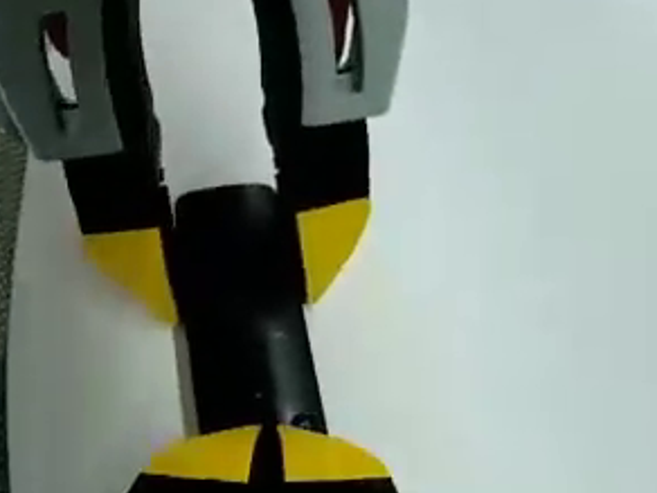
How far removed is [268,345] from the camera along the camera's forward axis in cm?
14.9

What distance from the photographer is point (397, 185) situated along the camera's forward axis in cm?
19.4

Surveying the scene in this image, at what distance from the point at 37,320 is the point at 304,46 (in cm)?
13.4

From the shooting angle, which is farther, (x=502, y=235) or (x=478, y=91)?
(x=478, y=91)

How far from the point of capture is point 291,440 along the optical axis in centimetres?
10.5

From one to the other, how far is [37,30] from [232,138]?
4.59 inches

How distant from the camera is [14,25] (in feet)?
0.251

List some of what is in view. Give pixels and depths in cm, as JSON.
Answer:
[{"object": "remote", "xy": [248, 345], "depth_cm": 14.8}]

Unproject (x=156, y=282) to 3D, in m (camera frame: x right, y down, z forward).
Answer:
(-0.050, 0.011, 0.134)

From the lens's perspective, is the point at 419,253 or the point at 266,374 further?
the point at 419,253

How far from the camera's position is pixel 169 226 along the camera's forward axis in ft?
0.434

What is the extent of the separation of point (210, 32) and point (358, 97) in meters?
0.147

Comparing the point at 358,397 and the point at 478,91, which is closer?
the point at 358,397

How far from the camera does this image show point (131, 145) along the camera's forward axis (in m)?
0.107

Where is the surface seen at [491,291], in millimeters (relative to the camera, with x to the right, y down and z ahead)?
(64, 19, 180)

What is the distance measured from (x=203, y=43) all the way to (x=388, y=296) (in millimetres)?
151

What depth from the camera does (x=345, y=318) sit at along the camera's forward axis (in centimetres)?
16.8

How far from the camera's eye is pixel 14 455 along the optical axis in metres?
0.127
